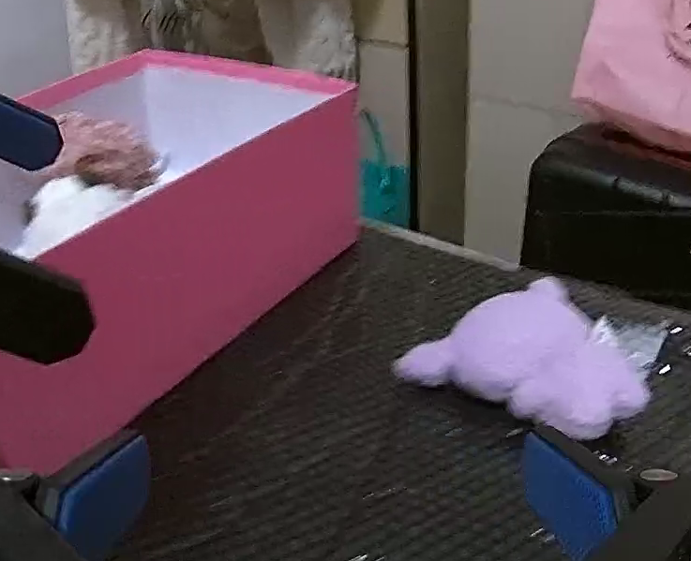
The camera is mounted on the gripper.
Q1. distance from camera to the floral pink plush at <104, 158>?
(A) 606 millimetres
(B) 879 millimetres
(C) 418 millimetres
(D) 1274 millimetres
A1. C

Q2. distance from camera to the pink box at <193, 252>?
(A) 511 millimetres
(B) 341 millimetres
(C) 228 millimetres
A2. B

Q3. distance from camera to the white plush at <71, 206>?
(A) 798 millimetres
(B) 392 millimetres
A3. B

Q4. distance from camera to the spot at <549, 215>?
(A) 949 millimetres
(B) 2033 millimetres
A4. A

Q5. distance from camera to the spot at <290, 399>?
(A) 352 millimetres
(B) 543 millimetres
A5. A

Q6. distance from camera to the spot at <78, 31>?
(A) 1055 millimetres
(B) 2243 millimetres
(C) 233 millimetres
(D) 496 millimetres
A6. A

